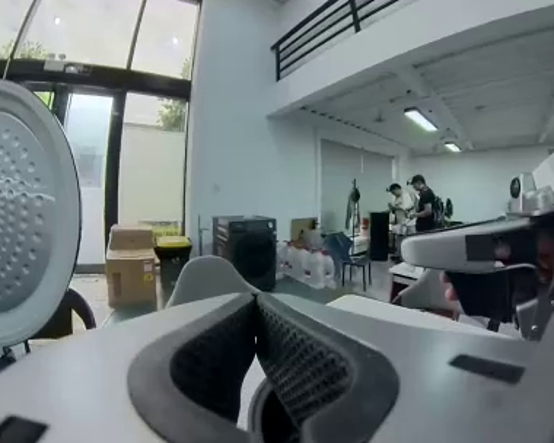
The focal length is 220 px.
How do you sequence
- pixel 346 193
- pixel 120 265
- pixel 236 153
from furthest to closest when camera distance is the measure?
pixel 346 193 > pixel 236 153 > pixel 120 265

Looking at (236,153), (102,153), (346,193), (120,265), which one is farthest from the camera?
(346,193)

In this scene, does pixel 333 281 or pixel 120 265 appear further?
pixel 333 281

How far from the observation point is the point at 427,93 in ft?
11.13

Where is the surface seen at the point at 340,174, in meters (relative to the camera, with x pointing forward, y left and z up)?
(6.319, -1.870, 1.351)

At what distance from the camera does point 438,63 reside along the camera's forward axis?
261.8 centimetres

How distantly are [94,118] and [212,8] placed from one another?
11.660ft

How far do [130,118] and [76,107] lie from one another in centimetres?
101.9

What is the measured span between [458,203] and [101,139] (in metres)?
10.39

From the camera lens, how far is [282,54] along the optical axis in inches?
167.27

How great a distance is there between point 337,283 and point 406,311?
372.8 cm

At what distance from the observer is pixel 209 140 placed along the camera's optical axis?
3811mm

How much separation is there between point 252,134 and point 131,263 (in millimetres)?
3271

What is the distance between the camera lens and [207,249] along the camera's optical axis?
11.836 ft

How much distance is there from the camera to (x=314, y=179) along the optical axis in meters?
5.50

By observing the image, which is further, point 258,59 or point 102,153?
point 258,59

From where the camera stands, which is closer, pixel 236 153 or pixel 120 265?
pixel 120 265

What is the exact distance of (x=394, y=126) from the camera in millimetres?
5952

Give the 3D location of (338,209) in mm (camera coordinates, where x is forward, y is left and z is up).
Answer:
(6349, -1785, 334)

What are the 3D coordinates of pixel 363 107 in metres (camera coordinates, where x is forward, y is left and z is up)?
(4.689, -2.115, 2.638)

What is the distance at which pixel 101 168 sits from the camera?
3.06m

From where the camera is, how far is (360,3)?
2620mm

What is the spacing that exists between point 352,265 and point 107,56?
686.5 cm
